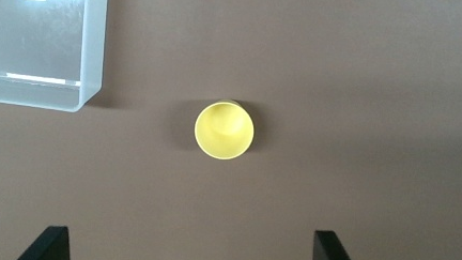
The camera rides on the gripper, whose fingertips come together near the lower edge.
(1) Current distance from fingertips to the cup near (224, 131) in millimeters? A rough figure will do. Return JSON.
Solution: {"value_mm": 449}
